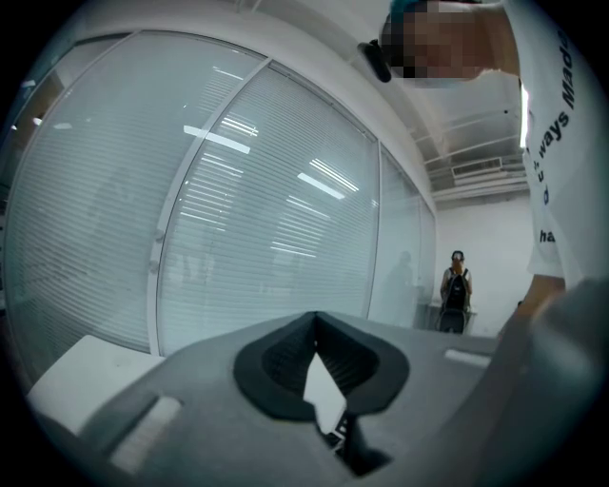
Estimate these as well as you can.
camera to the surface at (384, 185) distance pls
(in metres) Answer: 1.361 m
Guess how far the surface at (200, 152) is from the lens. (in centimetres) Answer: 52.9 cm
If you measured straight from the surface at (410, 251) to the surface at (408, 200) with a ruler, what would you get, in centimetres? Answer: 72.5 cm
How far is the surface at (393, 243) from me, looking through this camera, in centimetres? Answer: 138.4 cm
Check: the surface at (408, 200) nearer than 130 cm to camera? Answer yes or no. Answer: No
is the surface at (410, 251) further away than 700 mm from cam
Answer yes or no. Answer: Yes
